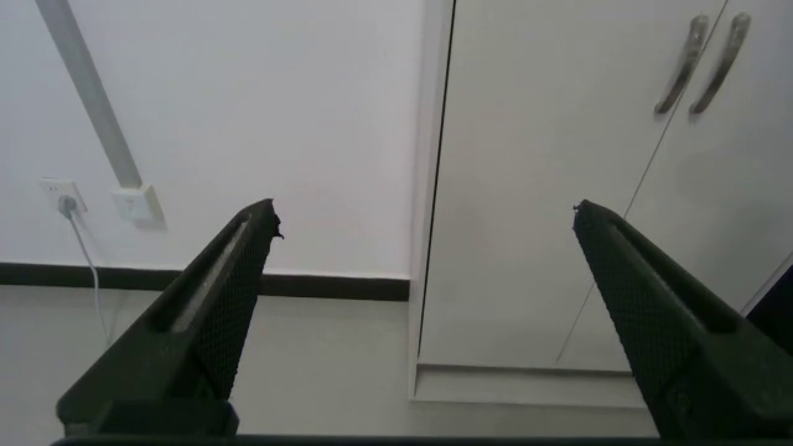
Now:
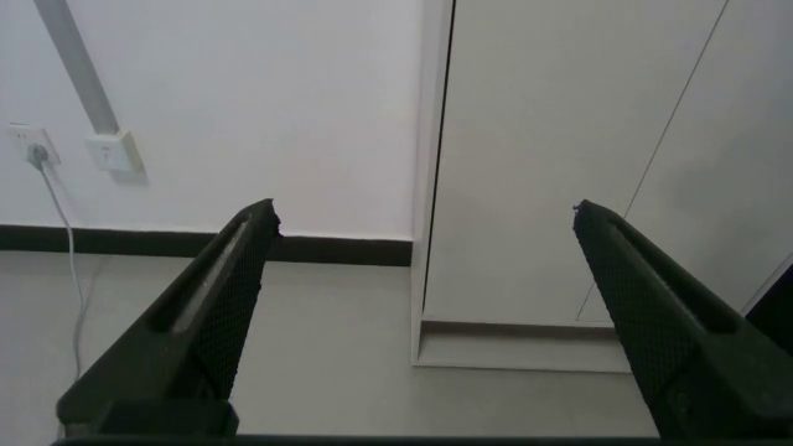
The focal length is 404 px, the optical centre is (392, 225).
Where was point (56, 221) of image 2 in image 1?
[81, 261]
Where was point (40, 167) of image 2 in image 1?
[69, 216]
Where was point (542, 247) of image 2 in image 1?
[522, 309]
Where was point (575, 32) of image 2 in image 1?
[548, 155]
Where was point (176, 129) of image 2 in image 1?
[194, 184]
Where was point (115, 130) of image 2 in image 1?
[139, 184]
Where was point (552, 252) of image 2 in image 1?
[531, 312]
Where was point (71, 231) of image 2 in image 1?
[95, 269]
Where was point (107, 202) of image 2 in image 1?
[128, 244]
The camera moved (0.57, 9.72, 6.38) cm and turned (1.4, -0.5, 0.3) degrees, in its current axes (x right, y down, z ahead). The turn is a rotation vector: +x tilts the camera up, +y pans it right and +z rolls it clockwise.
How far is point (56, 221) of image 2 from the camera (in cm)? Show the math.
Match in image 1: (81, 261)
Lens distortion: small
With the camera's turn undone = (81, 261) rotated by (-1.4, 0.5, -0.3) degrees = (86, 272)
Parallax in y = 272 - 221 = 51 px
Pixels from centre = 272 - 225 = 47 px
Depth = (focal length × move down - pixels from centre × move ahead) / parallax = (404 × 9.72 - 47 × 6.38) / 51 = (3926.88 - 299.86) / 51 = 3627.02 / 51 = 71.1 cm
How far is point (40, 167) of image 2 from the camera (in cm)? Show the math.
Match in image 1: (69, 216)
Lens distortion: small
With the camera's turn undone = (69, 216) rotated by (-1.4, 0.5, -0.3) degrees = (75, 228)
Parallax in y = 228 - 167 = 61 px
Pixels from centre = 228 - 225 = 3 px
Depth = (focal length × move down - pixels from centre × move ahead) / parallax = (404 × 9.72 - 3 × 6.38) / 61 = (3926.88 - 19.14) / 61 = 3907.74 / 61 = 64.1 cm
